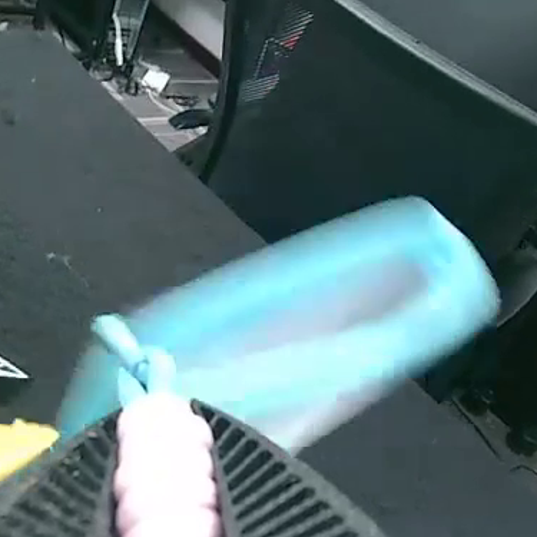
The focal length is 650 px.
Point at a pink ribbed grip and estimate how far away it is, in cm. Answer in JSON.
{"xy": [169, 524], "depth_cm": 10.0}
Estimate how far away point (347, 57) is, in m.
0.636
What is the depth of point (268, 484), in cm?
10.3
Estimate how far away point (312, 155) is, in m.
0.712
